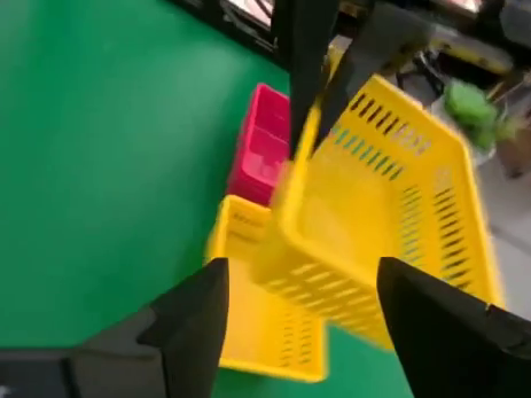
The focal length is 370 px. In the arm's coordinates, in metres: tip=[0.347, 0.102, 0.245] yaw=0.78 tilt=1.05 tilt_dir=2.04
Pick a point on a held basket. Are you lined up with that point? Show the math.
Held basket: at (381, 218)
Where the gripper would land if lowered vertically: (136, 392)
Gap right in the image ≈ 0.107 m
Gap up in the image ≈ 0.090 m
Image right, in the arm's axes = (cos(yaw), sin(yaw)) = (cos(0.78), sin(0.78)) = (0.711, 0.703)
Image up, in the arm's axes = (-sin(yaw), cos(yaw)) = (-0.703, 0.711)
Move = gap right × image right + gap up × image up = 0.107 × (0.711, 0.703) + 0.090 × (-0.703, 0.711) = (0.013, 0.139) m
New position = tip + move = (0.347, 0.102) + (0.013, 0.139) = (0.360, 0.241) m
Length of the move = √(0.013² + 0.139²) = 0.140 m
Lined up (within 0.02 m)? 0.140 ≥ 0.02, so no
